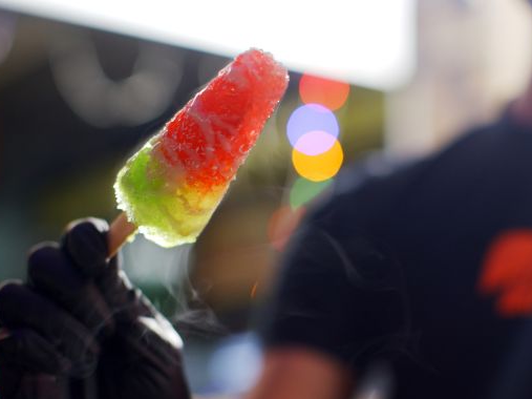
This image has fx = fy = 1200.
I'm curious how wide the wooden popsicle stick is. In mm, please. Number only. 10
